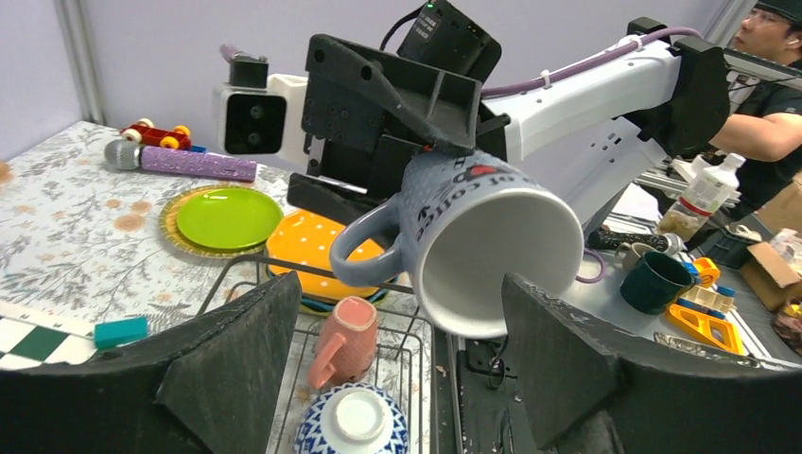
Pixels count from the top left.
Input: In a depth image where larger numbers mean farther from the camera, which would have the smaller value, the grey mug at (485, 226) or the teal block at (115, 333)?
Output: The grey mug
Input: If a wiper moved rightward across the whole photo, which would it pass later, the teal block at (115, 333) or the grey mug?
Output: The grey mug
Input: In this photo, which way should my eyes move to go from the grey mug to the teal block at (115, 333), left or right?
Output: Left
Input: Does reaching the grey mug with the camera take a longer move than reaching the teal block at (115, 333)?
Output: No
